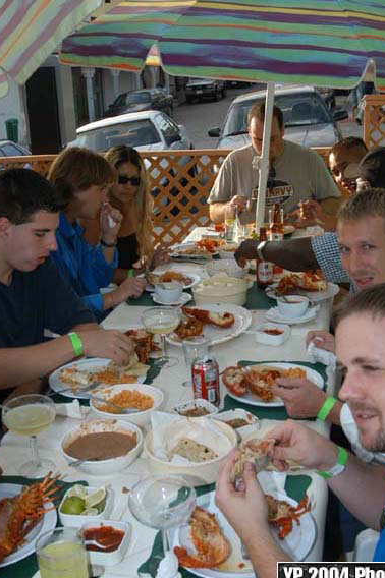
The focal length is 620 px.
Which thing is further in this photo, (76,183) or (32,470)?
(76,183)

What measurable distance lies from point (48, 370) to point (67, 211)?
66.7 inches

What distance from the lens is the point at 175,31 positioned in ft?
12.2

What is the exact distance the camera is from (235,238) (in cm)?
533

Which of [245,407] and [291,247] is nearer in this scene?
[245,407]

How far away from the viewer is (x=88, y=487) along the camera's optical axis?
79.5 inches

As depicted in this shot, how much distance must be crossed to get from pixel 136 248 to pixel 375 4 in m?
2.67

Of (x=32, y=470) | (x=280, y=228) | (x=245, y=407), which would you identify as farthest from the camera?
(x=280, y=228)

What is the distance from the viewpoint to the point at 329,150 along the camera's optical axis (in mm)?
7549

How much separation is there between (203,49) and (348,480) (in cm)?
256

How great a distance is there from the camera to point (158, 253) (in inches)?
191

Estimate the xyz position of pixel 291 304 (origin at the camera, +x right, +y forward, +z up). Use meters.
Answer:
(0.56, 3.50, -0.09)

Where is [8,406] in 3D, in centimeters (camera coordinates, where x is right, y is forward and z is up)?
(-68, 232, -44)

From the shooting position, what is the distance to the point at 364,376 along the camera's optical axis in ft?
5.19

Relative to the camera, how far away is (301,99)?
35.8ft

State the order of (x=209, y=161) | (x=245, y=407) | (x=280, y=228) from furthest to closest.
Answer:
1. (x=209, y=161)
2. (x=280, y=228)
3. (x=245, y=407)

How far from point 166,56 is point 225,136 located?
260 inches

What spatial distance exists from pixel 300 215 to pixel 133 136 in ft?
18.4

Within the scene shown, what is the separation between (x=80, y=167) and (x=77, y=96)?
28.4m

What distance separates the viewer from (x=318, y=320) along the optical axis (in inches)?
141

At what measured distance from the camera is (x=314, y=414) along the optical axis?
243 centimetres

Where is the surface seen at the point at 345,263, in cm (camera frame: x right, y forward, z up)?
(80, 328, 14)

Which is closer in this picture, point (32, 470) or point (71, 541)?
point (71, 541)
